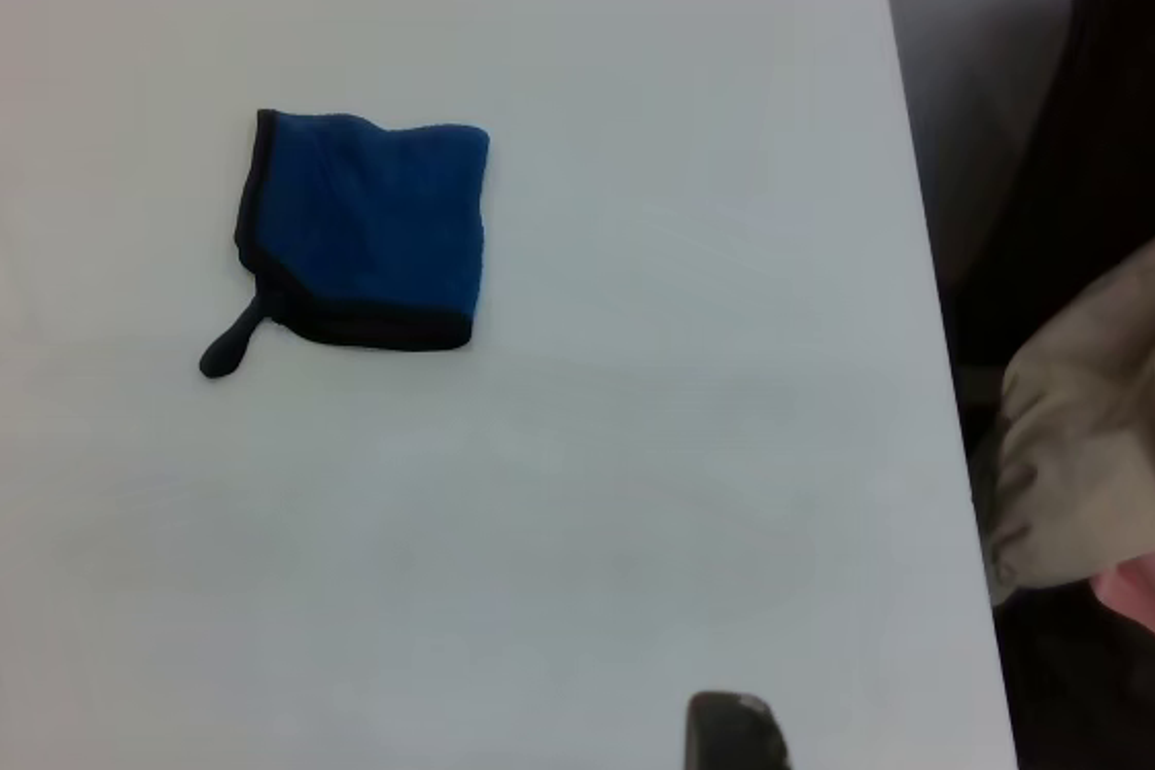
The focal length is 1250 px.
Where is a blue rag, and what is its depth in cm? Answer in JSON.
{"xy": [357, 223], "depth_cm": 55.7}
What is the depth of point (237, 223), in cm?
56.5
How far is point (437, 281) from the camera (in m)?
0.54
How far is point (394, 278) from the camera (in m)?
0.54
